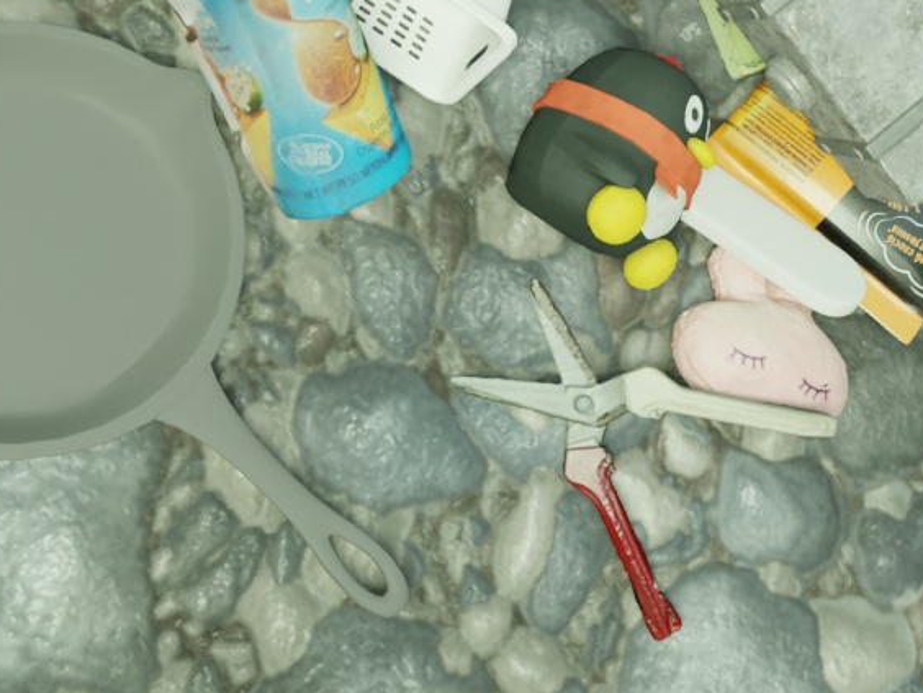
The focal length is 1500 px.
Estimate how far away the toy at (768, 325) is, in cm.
82.0
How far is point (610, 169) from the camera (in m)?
0.727
